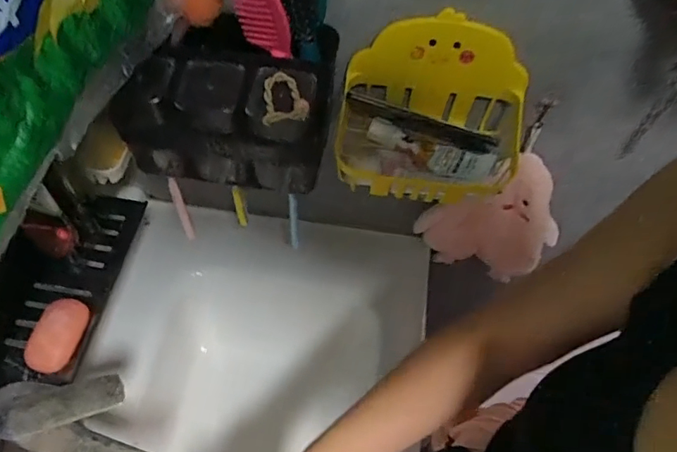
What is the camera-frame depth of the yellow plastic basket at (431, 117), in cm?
50.7
